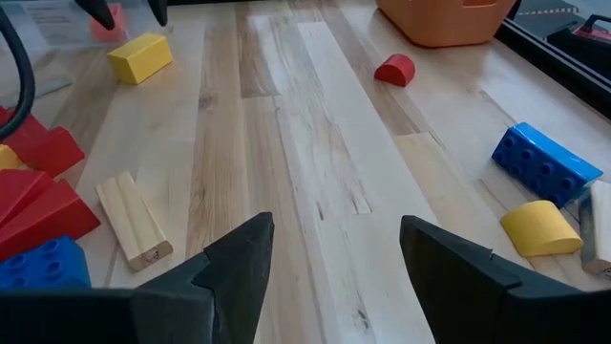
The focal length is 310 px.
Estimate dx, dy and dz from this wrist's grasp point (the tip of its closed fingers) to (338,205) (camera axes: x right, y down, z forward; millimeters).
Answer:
(10, 5, 120)

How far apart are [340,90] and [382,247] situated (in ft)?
0.619

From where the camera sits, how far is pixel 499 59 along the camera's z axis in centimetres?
38.8

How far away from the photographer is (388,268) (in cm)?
19.6

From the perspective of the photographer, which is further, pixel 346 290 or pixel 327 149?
pixel 327 149

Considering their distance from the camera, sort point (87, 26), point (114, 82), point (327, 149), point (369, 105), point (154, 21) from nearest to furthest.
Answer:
point (327, 149) → point (369, 105) → point (114, 82) → point (87, 26) → point (154, 21)

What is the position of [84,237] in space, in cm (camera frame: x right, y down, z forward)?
(-15.3, 4.3, 20.8)

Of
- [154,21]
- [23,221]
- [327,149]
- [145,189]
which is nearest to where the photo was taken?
[23,221]

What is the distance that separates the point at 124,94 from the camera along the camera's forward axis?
326 millimetres

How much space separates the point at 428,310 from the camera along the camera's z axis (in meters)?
0.087

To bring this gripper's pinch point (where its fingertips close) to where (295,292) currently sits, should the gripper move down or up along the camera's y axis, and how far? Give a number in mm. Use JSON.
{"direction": "down", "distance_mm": 52}

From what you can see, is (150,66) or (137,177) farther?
(150,66)

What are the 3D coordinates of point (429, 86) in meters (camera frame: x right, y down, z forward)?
(0.131, -0.097, 0.342)

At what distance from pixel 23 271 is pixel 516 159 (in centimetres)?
33.8

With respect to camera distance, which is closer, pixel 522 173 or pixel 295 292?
pixel 295 292

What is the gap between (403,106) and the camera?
0.316 m

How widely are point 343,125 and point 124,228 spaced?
195mm

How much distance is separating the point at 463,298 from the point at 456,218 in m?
0.168

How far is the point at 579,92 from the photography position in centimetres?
33.2

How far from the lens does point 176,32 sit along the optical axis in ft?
1.415

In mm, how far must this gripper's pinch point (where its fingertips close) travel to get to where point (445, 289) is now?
41

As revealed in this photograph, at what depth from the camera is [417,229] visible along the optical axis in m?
0.091

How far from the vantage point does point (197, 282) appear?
0.200ft

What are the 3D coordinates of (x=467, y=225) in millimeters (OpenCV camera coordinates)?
(111, 36, 219)

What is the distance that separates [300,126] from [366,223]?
0.118 meters

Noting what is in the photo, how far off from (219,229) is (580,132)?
0.338 meters

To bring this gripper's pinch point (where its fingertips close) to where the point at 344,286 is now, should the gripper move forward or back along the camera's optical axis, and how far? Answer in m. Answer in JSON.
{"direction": "forward", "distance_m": 0.079}
